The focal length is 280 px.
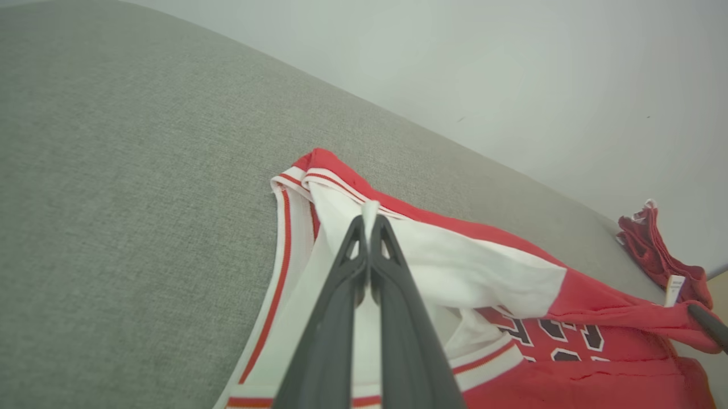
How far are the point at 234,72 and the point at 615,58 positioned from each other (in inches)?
26.91

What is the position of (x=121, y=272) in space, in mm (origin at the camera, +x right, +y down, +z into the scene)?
(-114, 26, 126)

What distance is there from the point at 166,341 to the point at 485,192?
32.9cm

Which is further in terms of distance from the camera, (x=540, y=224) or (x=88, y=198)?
(x=540, y=224)

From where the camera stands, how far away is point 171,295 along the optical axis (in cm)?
12.9

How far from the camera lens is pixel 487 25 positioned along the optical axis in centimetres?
48.3

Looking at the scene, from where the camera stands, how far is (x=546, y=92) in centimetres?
55.4

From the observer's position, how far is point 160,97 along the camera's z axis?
8.07 inches

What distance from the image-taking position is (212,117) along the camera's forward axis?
21.2cm

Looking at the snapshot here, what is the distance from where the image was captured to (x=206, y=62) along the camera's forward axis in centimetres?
27.0

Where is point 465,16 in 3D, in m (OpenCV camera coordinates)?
(0.179, -0.357, 0.475)

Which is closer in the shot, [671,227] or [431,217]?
[431,217]

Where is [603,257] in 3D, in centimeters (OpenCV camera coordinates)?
(32.8, 5.5, 36.7)

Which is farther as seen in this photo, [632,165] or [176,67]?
[632,165]

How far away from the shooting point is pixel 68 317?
0.357 ft

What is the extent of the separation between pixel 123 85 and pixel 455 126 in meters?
0.570

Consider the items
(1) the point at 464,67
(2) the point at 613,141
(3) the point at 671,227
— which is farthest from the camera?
(3) the point at 671,227

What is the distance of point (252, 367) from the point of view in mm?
127

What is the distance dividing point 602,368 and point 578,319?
1.57 inches

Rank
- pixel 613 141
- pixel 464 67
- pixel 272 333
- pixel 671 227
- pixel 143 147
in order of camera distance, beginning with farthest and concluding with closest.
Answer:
pixel 671 227
pixel 613 141
pixel 464 67
pixel 143 147
pixel 272 333

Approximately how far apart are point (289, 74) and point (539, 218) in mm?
366

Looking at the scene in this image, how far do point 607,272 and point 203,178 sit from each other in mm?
448

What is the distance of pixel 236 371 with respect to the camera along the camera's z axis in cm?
12.4
